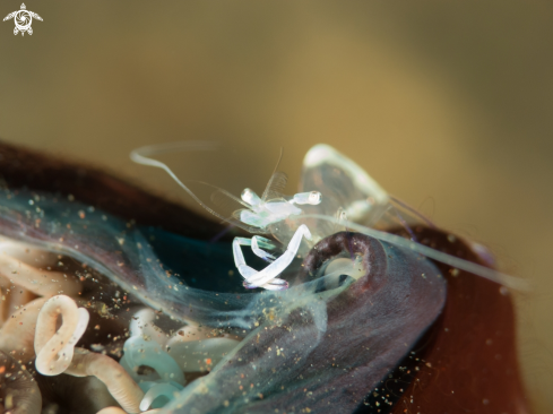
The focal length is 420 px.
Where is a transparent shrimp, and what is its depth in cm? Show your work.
Location: (318, 214)
Edges: (131, 156), (525, 282)
Size in pixels = sqrt((525 - 131)^2 + (282 - 156)^2) = 414 px
Real size: about 2.3 cm
Distance from the camera = focal length * real size / size in pixels = 420 * 2.3 / 414 = 2.3 cm
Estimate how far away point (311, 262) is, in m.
0.017
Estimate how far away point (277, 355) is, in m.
0.016
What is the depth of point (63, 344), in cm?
1.7
